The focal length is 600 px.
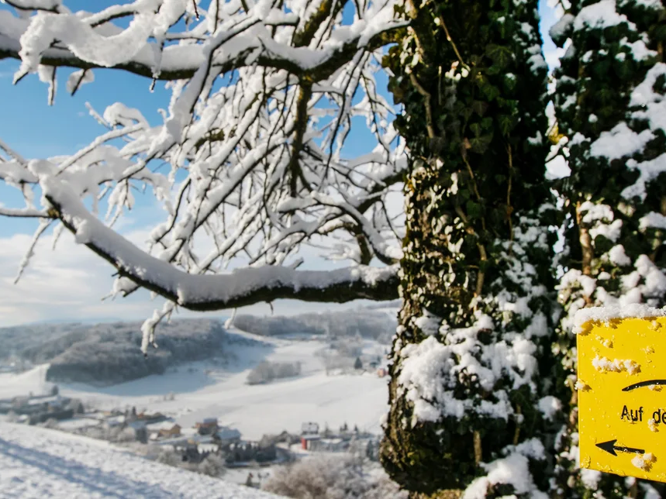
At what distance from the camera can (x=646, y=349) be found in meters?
1.07

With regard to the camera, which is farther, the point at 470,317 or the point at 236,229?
the point at 236,229

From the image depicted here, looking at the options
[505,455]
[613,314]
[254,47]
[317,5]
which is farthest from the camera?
[317,5]

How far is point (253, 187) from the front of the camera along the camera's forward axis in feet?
19.0

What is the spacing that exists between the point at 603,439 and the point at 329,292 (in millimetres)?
2851

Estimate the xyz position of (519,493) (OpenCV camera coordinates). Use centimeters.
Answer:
(72, 95, 241)

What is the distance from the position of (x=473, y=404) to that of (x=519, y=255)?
0.65 metres

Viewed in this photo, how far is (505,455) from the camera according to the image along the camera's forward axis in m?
2.51

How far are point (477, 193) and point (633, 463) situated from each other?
170 cm

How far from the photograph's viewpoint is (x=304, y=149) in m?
5.09

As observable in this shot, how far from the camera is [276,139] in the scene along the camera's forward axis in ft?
14.6

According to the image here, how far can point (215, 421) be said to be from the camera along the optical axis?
25357 mm

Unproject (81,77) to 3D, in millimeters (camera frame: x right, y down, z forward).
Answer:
(-1238, -845, 2837)

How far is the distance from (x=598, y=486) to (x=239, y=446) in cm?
2167

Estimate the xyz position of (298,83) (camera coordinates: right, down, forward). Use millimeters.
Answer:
(-250, -1117, 4017)

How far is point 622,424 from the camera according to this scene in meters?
1.11

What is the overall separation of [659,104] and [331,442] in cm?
2055

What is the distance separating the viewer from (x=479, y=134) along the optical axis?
2.64 m

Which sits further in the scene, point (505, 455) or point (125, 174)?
point (125, 174)

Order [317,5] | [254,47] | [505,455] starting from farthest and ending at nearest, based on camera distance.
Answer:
1. [317,5]
2. [254,47]
3. [505,455]

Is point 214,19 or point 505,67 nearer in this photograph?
point 505,67

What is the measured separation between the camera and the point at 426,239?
9.32 ft

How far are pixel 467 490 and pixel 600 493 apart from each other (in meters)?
0.55
